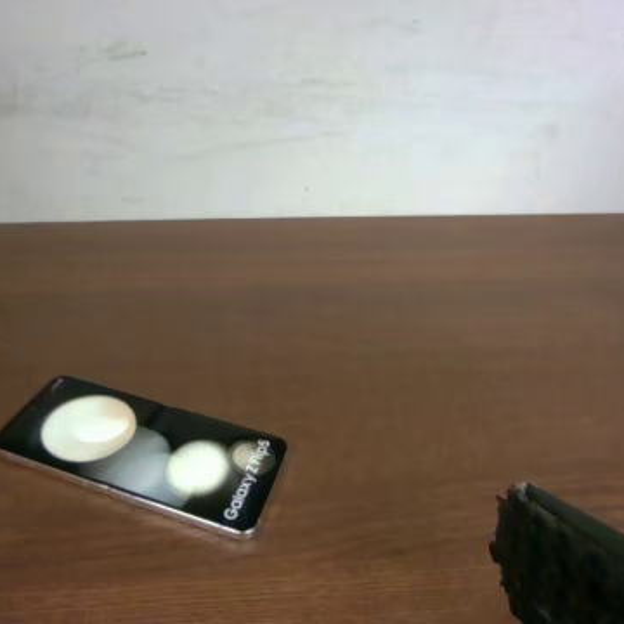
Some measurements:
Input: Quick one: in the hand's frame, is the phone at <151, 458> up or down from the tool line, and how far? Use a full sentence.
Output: In the tool frame, the vertical correction needed to align with the phone at <151, 458> is 14cm down.
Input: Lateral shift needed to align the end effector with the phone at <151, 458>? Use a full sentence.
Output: Centering the tool tip on the phone at <151, 458> calls for a sideways translation of 5cm to the left.
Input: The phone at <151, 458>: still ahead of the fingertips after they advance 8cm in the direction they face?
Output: Yep.
